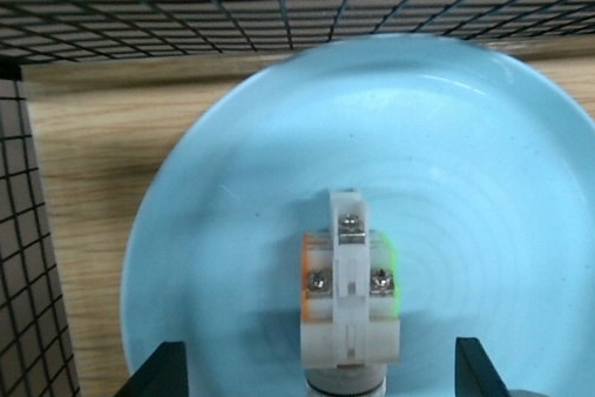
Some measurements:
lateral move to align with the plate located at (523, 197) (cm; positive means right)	+8
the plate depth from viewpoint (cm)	17
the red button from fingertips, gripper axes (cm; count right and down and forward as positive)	+1, -3, -3
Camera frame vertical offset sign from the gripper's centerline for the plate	up
